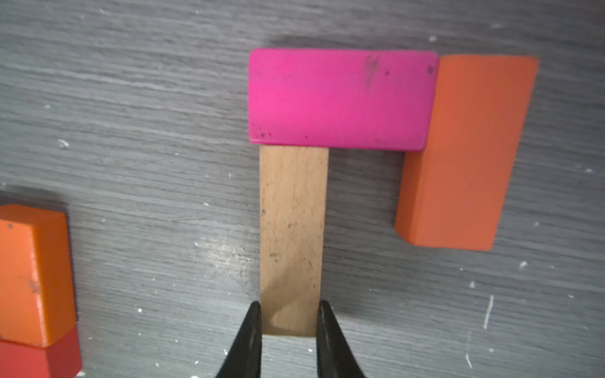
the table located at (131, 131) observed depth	3.6in
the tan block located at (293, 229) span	2.8in
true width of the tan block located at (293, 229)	0.9in
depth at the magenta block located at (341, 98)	2.7in
